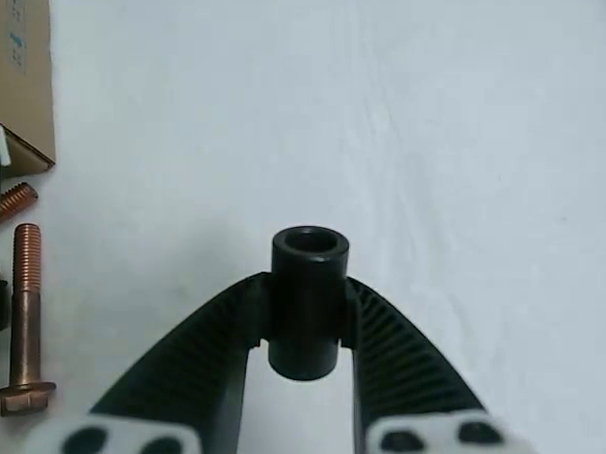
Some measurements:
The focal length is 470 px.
Distance of the bolt seen at (x=24, y=316) from the lens (centimeters)? 18.8
Is the upright black sleeve seen at (x=308, y=255) less than 5 cm from the camera? no
How far into the scene is the spot at (x=541, y=410), counting from the camera (centimeters)? 16.5
Depth of the spot at (x=538, y=397) from the viewer (centimeters)? 16.7
The spot at (x=299, y=237) or the spot at (x=156, y=356): which one is nearer the camera? spot at (x=156, y=356)
depth from camera for the spot at (x=168, y=221)
Give it in centimeters. 20.2
